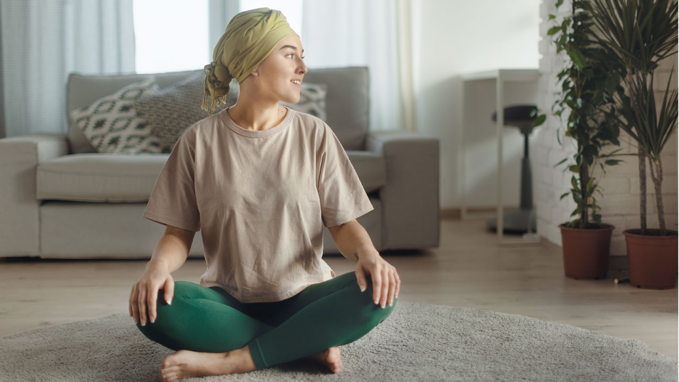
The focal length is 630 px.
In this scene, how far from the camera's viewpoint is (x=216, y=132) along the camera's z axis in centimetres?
143

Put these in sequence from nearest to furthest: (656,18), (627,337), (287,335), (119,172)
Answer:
(287,335) → (627,337) → (656,18) → (119,172)

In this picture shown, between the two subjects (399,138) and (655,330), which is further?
(399,138)

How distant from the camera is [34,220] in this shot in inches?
103

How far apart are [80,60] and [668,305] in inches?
120

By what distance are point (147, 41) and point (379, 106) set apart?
4.48 feet

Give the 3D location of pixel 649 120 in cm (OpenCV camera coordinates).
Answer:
(108, -25, 220)

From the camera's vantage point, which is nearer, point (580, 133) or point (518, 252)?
point (580, 133)

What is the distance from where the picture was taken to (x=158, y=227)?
2.66 metres

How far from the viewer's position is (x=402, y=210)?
107 inches

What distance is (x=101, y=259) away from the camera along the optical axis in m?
2.74

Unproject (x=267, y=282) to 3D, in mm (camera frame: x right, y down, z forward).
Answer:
(-162, 205, 1410)

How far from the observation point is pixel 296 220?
55.9 inches

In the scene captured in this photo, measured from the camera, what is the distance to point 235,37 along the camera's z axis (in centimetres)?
136

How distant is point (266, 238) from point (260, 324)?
0.19 meters

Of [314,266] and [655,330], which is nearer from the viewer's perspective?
[314,266]

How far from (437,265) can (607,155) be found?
0.79 metres

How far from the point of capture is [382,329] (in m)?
1.79

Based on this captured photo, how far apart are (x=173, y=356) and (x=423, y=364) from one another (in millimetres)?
584

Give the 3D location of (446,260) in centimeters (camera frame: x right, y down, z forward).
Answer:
(46, 30, 272)

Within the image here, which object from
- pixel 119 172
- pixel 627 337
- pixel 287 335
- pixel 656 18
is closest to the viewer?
pixel 287 335

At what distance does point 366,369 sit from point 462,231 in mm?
2013

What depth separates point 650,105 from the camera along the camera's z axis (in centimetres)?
219
